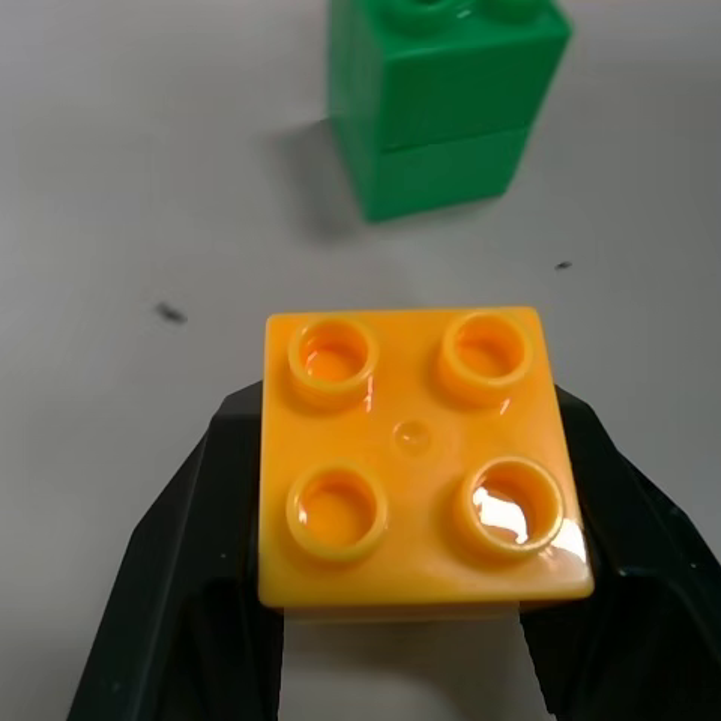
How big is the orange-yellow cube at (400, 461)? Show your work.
True span ≈ 3.5 cm
Edges: (262, 464), (568, 458)
Span in the image = sqrt((568 - 262)^2 + (464 - 458)^2) = 306 px
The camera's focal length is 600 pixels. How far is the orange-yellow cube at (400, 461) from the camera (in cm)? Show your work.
Depth = focal length * true span / span in the image = 600 * 3.5 / 306 = 6.9 cm
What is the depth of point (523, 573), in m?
0.06
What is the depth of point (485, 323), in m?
0.07
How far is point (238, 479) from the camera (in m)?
0.07
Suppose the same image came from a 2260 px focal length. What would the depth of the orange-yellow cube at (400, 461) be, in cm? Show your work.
Depth = focal length * true span / span in the image = 2260 * 3.5 / 306 = 25.8 cm
